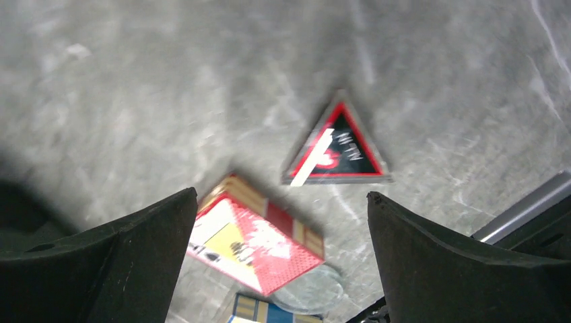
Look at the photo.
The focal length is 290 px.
Find the depth of point 524,78. Use cm. Round it. Just the number.
15
What distance separates point 104,73 from point 222,173 (cm)? Round it. Just the number.
9
what is distance between point 316,103 and point 109,232
Use cm. Round it. Just the number.
12
From point 524,78, how far is point 408,128 (cm)? Round it. Just the number.
6
I'm checking: point 408,128 further than 7 centimeters from the camera? Answer yes or no.
yes
For my depth test, please say which of point 109,232 and point 316,103 is the farther object.
point 316,103
Depth of point 446,31 from the viewer (cm)? Round it. Just the number.
14
